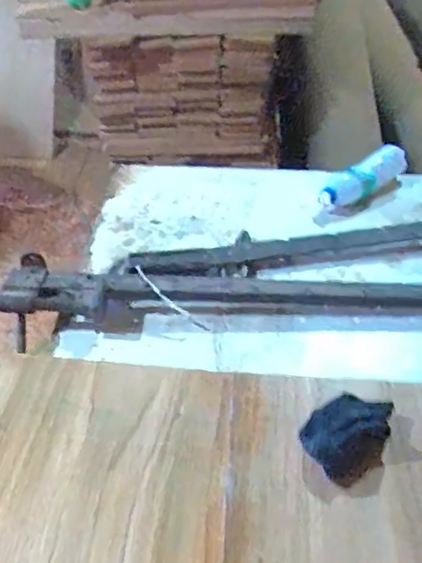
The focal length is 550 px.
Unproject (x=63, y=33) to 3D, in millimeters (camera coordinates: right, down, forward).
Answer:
(-519, -873, 1962)

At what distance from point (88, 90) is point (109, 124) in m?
0.146

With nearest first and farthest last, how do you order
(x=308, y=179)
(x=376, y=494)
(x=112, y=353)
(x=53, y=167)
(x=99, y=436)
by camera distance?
(x=376, y=494) < (x=99, y=436) < (x=112, y=353) < (x=308, y=179) < (x=53, y=167)

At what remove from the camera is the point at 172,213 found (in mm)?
997

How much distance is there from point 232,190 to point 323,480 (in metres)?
0.600

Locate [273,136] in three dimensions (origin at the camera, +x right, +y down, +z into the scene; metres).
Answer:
(0.252, -0.581, 2.210)

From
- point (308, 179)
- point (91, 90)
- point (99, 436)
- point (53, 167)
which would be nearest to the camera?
point (99, 436)

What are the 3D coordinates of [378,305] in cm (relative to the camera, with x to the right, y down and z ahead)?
(24.0, 3.4, 78.3)

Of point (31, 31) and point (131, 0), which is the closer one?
point (131, 0)

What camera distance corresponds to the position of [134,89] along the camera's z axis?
6.514 feet

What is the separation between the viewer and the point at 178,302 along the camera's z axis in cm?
77.1

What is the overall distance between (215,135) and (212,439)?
165.7 cm

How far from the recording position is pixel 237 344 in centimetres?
75.1

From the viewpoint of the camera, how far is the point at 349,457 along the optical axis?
567 mm

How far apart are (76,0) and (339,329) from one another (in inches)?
61.69

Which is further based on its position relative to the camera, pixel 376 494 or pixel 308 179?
pixel 308 179

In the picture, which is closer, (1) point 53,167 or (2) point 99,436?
(2) point 99,436

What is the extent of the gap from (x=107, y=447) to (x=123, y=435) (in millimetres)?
22

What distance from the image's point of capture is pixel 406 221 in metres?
0.930

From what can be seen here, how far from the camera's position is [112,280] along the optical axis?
30.51 inches

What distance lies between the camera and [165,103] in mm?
2009

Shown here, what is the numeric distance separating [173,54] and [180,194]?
40.51 inches

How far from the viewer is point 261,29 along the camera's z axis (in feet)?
5.983
